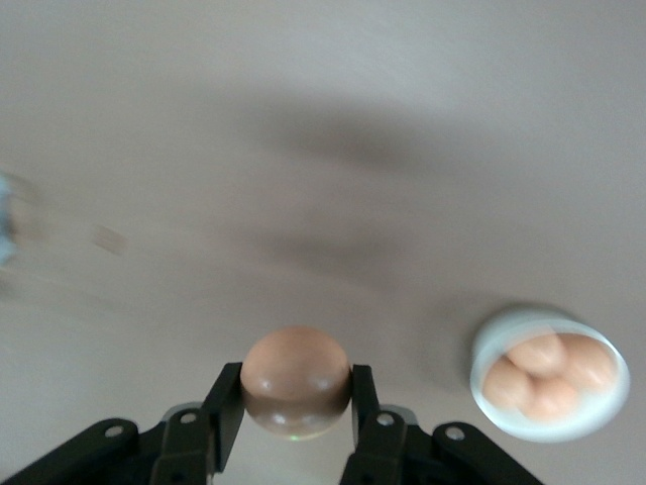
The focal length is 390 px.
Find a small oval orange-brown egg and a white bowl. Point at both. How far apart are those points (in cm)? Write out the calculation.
Small oval orange-brown egg: pixel (508, 389), depth ~ 33.3 cm
White bowl: pixel (519, 323), depth ~ 33.4 cm
Gap in the image plane ~ 5.7 cm
Depth gap = 33.4 - 33.3 = 0.1 cm
Straight-line distance = sqrt(gap in the image plane**2 + depth gap**2) = sqrt(5.7**2 + 0.1**2) = 5.7 cm
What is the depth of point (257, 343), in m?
0.154
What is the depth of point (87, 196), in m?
0.358
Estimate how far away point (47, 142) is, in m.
0.342
